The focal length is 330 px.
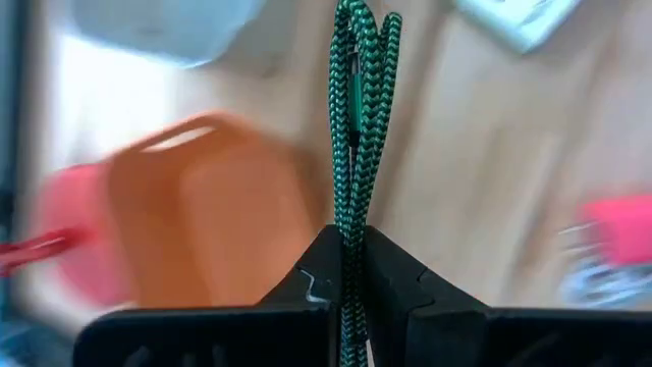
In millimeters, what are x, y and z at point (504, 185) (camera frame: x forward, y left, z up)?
(223, -120, 1)

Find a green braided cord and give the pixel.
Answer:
(359, 92)

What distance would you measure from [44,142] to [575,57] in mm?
505

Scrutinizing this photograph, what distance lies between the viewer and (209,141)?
0.817 feet

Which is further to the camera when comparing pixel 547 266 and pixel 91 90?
pixel 91 90

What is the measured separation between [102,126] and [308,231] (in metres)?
0.25

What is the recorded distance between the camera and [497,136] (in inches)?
8.72

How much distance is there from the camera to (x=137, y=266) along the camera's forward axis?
24.8cm

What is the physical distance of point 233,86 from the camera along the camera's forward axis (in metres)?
0.28

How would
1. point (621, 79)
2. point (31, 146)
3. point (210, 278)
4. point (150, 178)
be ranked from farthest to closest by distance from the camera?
point (31, 146) → point (210, 278) → point (150, 178) → point (621, 79)

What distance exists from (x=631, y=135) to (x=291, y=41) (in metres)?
0.24

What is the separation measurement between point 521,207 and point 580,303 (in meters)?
0.07

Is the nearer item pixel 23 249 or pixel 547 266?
pixel 547 266

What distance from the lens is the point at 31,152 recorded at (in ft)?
1.24

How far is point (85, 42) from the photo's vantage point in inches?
13.17

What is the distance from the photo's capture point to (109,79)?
32.9cm

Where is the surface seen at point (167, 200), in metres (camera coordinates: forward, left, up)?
(0.284, 0.139, -0.012)

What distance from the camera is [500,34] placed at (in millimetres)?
214
